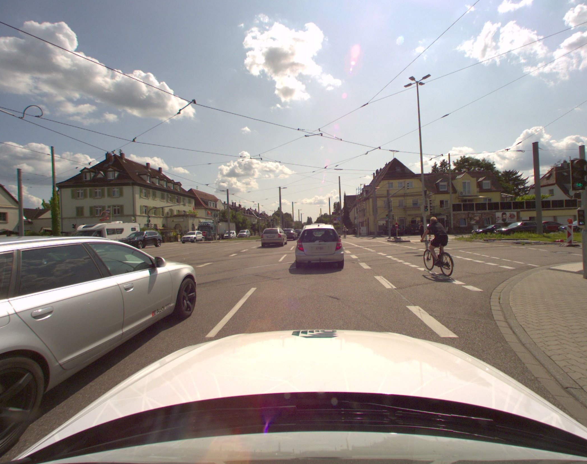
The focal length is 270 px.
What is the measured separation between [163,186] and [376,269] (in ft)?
189

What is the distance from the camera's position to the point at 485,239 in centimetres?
2215

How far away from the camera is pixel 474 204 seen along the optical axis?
122ft

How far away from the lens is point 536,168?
2354 cm

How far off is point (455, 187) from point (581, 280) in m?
41.7

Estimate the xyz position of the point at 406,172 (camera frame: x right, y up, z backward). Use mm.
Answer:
(18590, 9612, -43395)

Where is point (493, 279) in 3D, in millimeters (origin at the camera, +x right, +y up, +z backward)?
(5512, -1295, -7179)

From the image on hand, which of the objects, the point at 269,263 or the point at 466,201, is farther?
the point at 466,201

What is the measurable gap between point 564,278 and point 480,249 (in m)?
8.85

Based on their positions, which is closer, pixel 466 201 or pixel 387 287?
pixel 387 287

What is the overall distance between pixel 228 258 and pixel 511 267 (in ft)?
39.7

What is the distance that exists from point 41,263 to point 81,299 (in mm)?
450

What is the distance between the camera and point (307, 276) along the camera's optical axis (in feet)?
27.1

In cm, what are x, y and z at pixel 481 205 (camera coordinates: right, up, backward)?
(2684, 370, -3709)

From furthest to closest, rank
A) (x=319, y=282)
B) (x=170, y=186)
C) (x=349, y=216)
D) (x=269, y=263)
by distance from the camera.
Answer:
(x=349, y=216) → (x=170, y=186) → (x=269, y=263) → (x=319, y=282)

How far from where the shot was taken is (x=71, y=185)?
47848 mm

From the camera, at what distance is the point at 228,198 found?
4846 centimetres

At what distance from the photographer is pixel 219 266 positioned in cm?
1108

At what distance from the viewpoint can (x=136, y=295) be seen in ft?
11.6

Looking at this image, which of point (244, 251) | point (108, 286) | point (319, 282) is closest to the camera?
point (108, 286)

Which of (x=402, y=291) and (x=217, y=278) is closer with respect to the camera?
(x=402, y=291)

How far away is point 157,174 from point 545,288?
69.3m

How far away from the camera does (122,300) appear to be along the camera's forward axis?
3.25 meters
